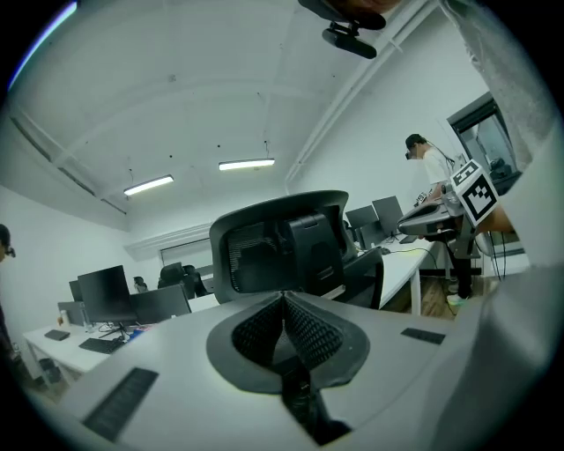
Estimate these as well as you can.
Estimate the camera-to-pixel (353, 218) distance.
1.40 m from the camera.
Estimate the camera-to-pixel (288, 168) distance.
4.28 m from the camera.
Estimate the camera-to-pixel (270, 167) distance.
4.03 m from the camera.
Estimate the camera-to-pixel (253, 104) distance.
1.86 m from the camera.
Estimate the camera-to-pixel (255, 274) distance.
0.23 m from the camera.
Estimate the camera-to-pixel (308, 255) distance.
0.16 m from the camera.
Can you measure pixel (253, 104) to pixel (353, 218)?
Straight line: 2.53 m.
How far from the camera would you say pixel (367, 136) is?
Roughly 1.73 m from the viewpoint.
